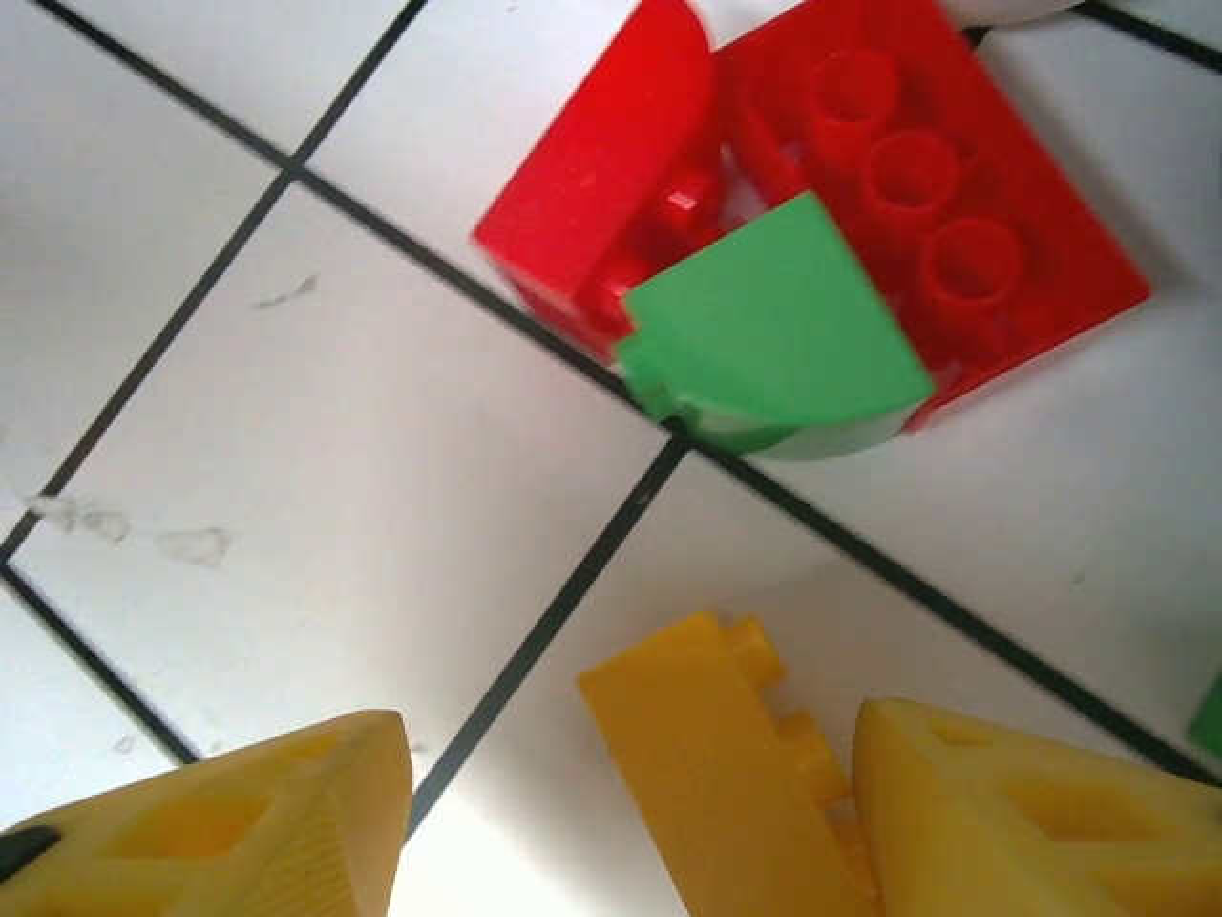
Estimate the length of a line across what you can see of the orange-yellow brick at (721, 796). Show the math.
Real size ≈ 2.8 cm
Edge pixels: (650, 832), (828, 743)
Size in the image = √((828 - 650)² + (832 - 743)²) = 199 px
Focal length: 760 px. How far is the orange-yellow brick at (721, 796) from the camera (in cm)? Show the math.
Distance = focal length × real size / size in the image = 760 × 2.8 / 199 = 10.7 cm
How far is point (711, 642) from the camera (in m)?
0.11
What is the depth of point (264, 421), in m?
0.14
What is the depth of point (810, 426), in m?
0.10
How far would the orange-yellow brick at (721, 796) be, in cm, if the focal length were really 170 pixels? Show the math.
Distance = focal length × real size / size in the image = 170 × 2.8 / 199 = 2.4 cm
